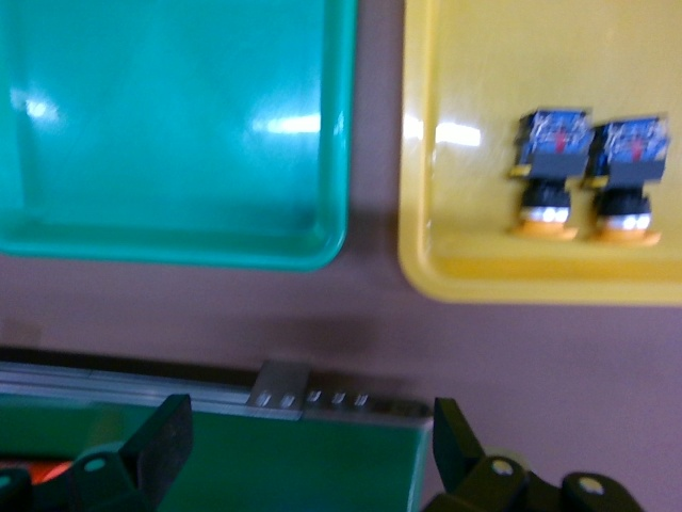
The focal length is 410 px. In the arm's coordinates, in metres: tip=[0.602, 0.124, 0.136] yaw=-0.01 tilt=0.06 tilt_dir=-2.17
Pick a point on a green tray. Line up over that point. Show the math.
Green tray: at (176, 130)
Spot straight below the gripper: (333, 307)
Gap right in the picture ≈ -0.105 m
Gap up in the picture ≈ 0.126 m
Picture right, in the arm's axes = (cos(yaw), sin(yaw)) = (cos(-0.01), sin(-0.01)) = (1.000, -0.010)
Picture up, in the arm's axes = (-sin(yaw), cos(yaw)) = (0.010, 1.000)
Move = gap right · picture right + gap up · picture up = -0.105 · (1.000, -0.010) + 0.126 · (0.010, 1.000) = (-0.104, 0.127) m
Goal = tip + move = (0.602, 0.124) + (-0.104, 0.127) = (0.498, 0.251) m
Length of the move = √((-0.104)² + 0.127²) = 0.164 m
Lined up before moving (within 0.02 m)? 0.164 ≥ 0.02, so no
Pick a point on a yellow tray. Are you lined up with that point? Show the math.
Yellow tray: at (488, 61)
Spot straight below the gripper: (333, 307)
Gap right in the picture ≈ 0.102 m
Gap up in the picture ≈ 0.166 m
Picture right, in the arm's axes = (cos(yaw), sin(yaw)) = (cos(-0.01), sin(-0.01)) = (1.000, -0.010)
Picture up, in the arm's axes = (-sin(yaw), cos(yaw)) = (0.010, 1.000)
Move = gap right · picture right + gap up · picture up = 0.102 · (1.000, -0.010) + 0.166 · (0.010, 1.000) = (0.104, 0.165) m
Goal = tip + move = (0.602, 0.124) + (0.104, 0.165) = (0.706, 0.289) m
Length of the move = √(0.104² + 0.165²) = 0.195 m
Lined up (within 0.02 m)? 0.195 ≥ 0.02, so no
